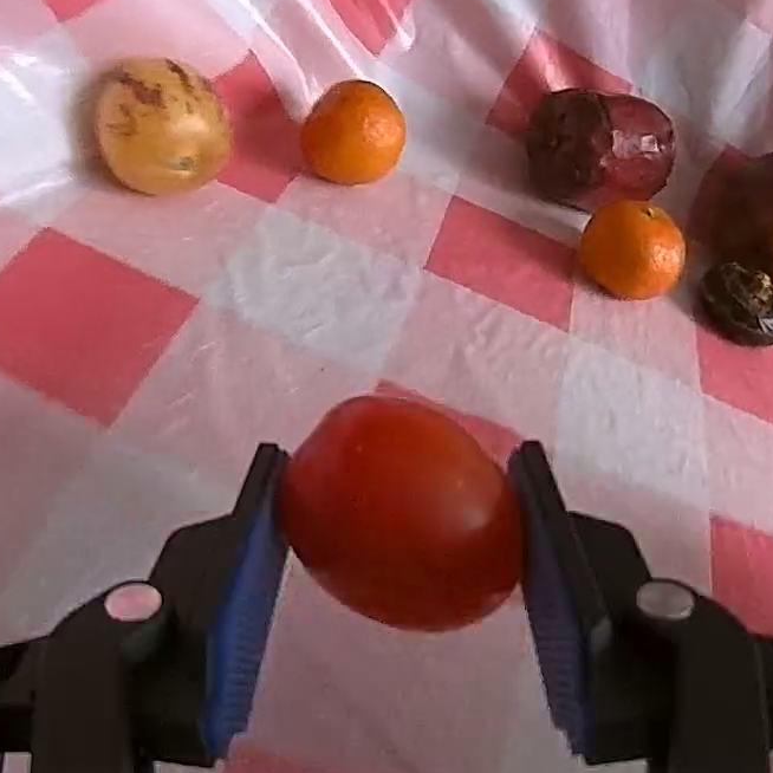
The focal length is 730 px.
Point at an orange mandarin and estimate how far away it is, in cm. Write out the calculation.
Location: (634, 248)
Endpoints: (631, 200), (631, 300)
Size in pixels = 300 - 200 = 100 px
Physical size ≈ 3.9 cm
Depth = focal length · physical size / size in pixels = 730 · 3.9 / 100 = 28.5 cm
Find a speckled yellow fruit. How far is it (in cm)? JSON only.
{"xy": [160, 123], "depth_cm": 21.1}
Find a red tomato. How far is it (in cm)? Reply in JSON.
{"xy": [403, 528], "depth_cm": 9.3}
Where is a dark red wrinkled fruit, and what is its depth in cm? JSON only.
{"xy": [603, 148], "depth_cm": 28.8}
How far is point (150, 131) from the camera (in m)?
0.211
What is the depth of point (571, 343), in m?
0.250
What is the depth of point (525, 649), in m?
0.157
